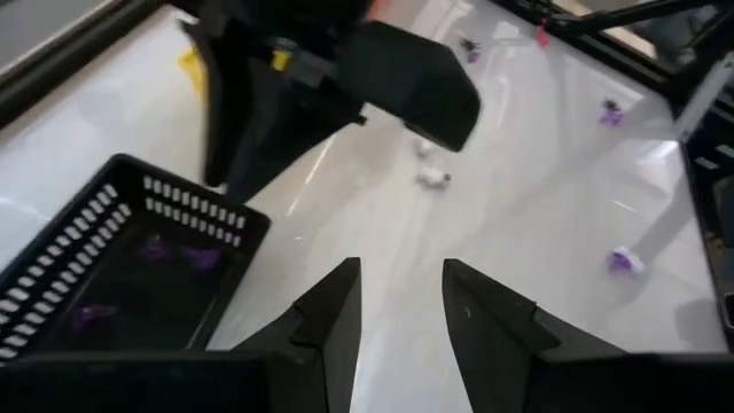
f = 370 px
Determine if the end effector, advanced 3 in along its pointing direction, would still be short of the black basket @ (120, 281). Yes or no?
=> Yes
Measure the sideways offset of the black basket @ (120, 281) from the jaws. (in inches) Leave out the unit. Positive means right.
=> -7.2
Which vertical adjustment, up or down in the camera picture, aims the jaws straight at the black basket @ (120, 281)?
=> down
